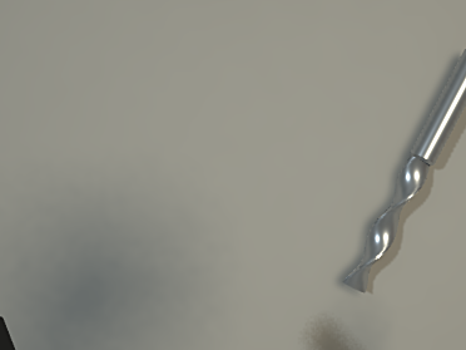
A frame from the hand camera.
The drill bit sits 14.9 cm from the camera.
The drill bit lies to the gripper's right.
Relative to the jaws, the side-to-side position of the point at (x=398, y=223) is 4.0 cm right.
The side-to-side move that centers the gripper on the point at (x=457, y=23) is 5.8 cm right.
